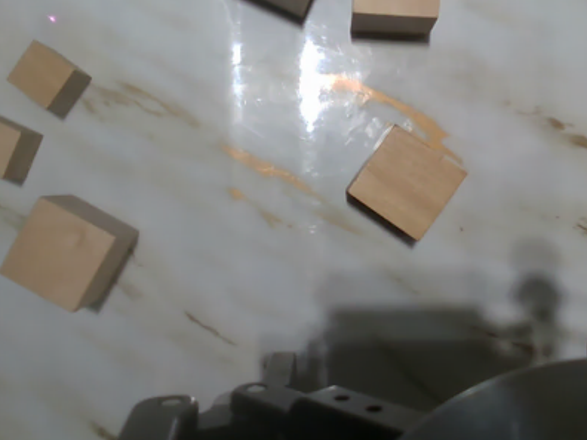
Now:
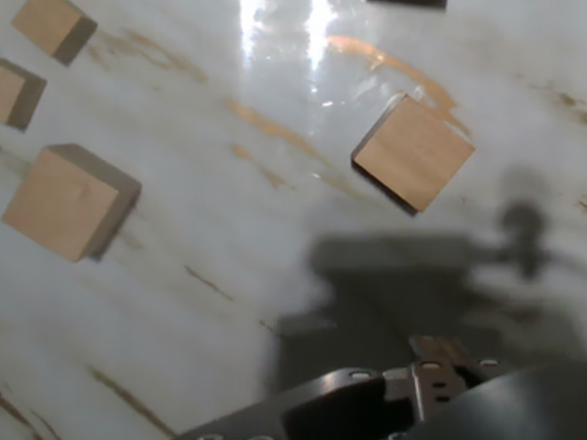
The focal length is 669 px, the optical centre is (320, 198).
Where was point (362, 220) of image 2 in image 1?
[361, 254]
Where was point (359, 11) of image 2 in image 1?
[345, 50]
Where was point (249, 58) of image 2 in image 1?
[240, 101]
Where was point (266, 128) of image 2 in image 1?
[260, 168]
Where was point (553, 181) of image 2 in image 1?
[549, 205]
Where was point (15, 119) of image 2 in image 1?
[12, 173]
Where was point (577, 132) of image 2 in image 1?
[568, 155]
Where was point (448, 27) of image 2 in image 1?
[433, 60]
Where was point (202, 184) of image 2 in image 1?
[199, 228]
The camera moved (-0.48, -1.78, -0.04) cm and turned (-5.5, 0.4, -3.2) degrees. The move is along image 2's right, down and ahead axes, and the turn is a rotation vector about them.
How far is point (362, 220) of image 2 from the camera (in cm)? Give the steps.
In image 1: (361, 254)
Lens distortion: small
With the camera's turn undone = (361, 254) rotated by (5.5, -0.4, 3.2) degrees = (355, 192)
Disparity in y = 192 - 220 = -28 px
Pixels from centre = 192 - 198 = -6 px
Depth = (focal length · move down - pixels from centre · move ahead) / disparity = (669 · (-1.78) - (-6) · (-0.04)) / (-28) = (-1190.82 - 0.24) / (-28) = -1191.06 / (-28) = 42.5 cm
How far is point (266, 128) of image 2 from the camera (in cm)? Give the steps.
In image 1: (260, 168)
Lens distortion: small
With the camera's turn undone = (260, 168) rotated by (5.5, -0.4, 3.2) degrees = (258, 100)
Disparity in y = 100 - 128 = -28 px
Pixels from centre = 100 - 198 = -98 px
Depth = (focal length · move down - pixels from centre · move ahead) / disparity = (669 · (-1.78) - (-98) · (-0.04)) / (-28) = (-1190.82 - 3.92) / (-28) = -1194.74 / (-28) = 42.7 cm
